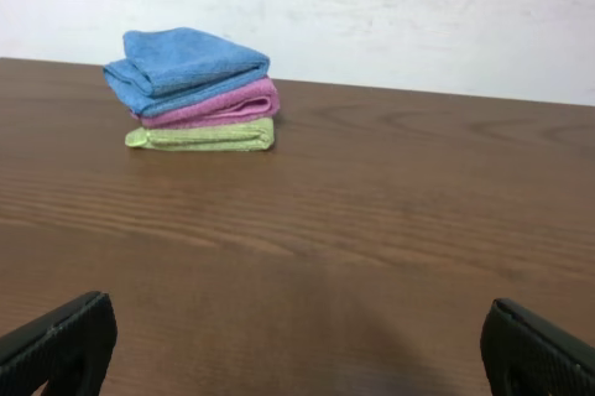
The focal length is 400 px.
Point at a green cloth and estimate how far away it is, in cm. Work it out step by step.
Location: (245, 136)
Edges: (126, 144), (272, 133)
Size in pixels = √((272 − 126)² + (144 − 133)²) = 146 px
Real size ≈ 15.4 cm
Distance = focal length × real size / size in pixels = 400 × 15.4 / 146 = 42.2 cm
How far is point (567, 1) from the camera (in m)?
0.540
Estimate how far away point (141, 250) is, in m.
0.316
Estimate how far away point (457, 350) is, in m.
0.256
